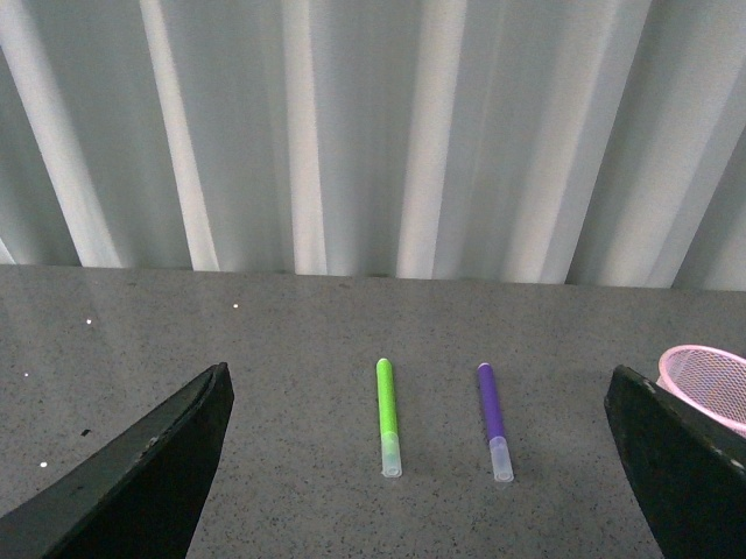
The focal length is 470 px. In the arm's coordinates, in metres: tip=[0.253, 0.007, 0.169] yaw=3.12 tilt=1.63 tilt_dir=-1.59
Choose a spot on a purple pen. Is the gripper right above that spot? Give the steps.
Purple pen: at (492, 419)
Spot straight below the gripper: below the picture
Error right in the picture ~ 0.111 m
Error up in the picture ~ 0.251 m
Picture right, in the arm's axes = (cos(yaw), sin(yaw)) = (cos(3.12), sin(3.12)) = (-1.000, 0.022)
Picture up, in the arm's axes = (-sin(yaw), cos(yaw)) = (-0.022, -1.000)
Move = error right * picture right + error up * picture up = 0.111 * (-1.000, 0.022) + 0.251 * (-0.022, -1.000) = (-0.117, -0.249) m
Goal = tip + move = (0.253, 0.007) + (-0.117, -0.249) = (0.136, -0.242) m
Length of the move = sqrt((-0.117)**2 + (-0.249)**2) = 0.275 m
Lined up (within 0.02 m)? 0.275 >= 0.02, so no
